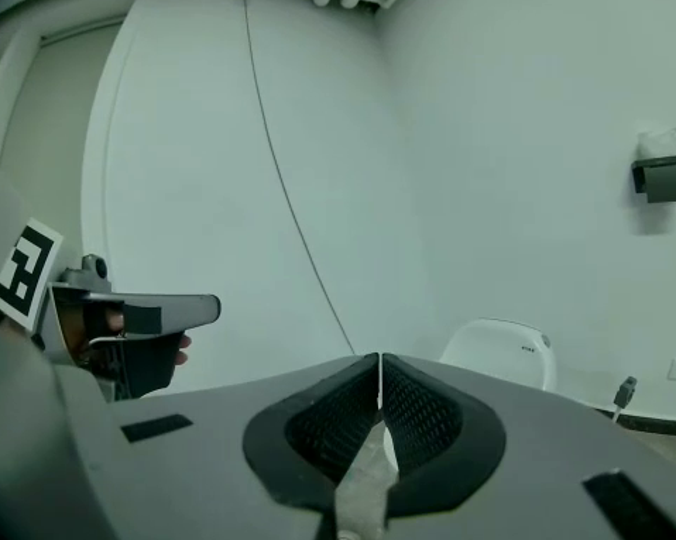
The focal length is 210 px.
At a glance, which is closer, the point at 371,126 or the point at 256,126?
the point at 256,126

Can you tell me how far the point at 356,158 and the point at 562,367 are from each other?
1.437 meters

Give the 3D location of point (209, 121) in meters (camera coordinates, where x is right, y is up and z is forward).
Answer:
(-0.543, 0.571, 0.707)

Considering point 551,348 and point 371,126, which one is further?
point 371,126

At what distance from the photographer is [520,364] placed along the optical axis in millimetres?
522

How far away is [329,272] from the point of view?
3.130 feet

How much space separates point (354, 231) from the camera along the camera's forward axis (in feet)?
3.283

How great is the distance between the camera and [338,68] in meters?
0.913

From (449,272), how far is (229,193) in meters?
1.150

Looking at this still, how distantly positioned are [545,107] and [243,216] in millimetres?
1256

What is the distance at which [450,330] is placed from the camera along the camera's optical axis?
1201mm

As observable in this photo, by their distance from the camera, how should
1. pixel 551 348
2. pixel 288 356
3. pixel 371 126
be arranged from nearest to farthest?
pixel 551 348 → pixel 288 356 → pixel 371 126

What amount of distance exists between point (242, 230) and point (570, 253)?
1.281 meters

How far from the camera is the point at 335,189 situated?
0.950 m

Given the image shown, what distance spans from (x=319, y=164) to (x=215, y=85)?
0.595m

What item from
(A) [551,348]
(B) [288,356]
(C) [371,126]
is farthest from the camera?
(C) [371,126]

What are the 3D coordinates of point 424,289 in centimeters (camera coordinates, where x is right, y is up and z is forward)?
(51.4, -12.6, 121.3)

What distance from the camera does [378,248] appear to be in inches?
41.85

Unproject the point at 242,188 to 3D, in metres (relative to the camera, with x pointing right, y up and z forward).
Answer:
(-0.382, 0.309, 0.787)

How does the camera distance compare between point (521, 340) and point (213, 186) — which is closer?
point (521, 340)

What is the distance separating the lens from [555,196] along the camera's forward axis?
0.522 m

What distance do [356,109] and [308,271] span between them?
899mm

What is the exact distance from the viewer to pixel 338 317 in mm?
973
